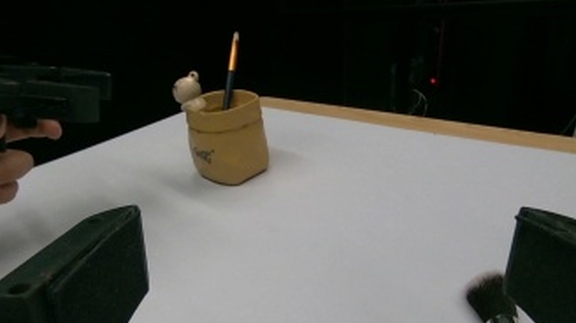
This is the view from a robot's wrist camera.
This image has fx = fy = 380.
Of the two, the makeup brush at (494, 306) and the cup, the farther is the cup.
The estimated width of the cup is 7.3 cm.
